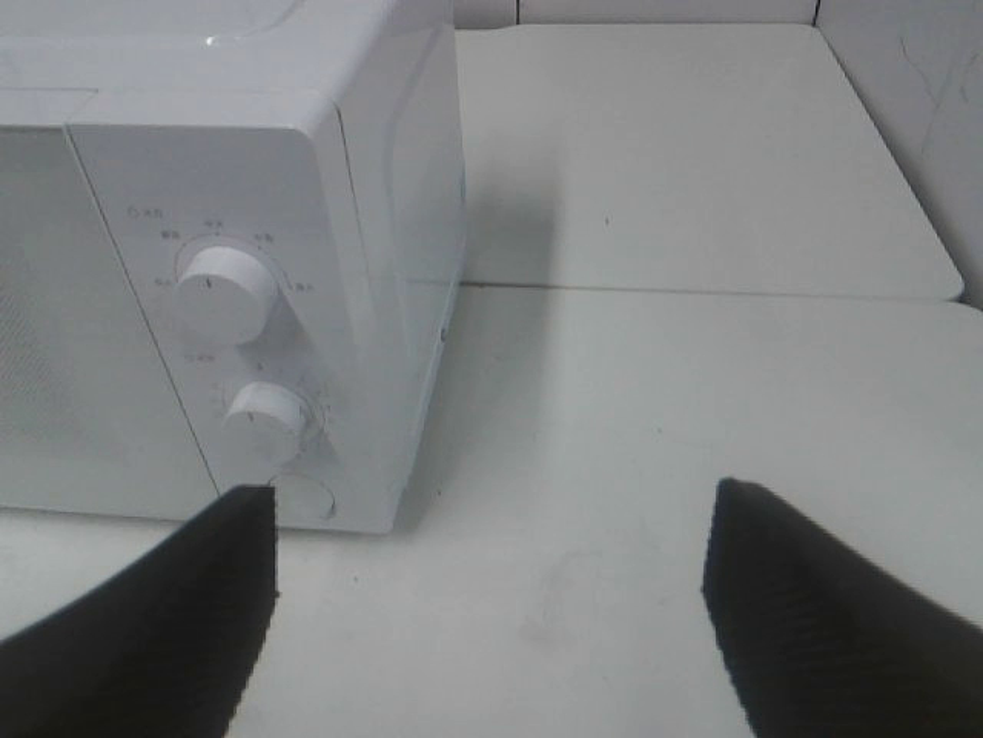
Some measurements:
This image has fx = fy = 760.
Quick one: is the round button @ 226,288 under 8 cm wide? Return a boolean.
True
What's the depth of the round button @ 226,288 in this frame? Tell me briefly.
Seen from the camera, the round button @ 226,288 lies at a depth of 30.4 cm.
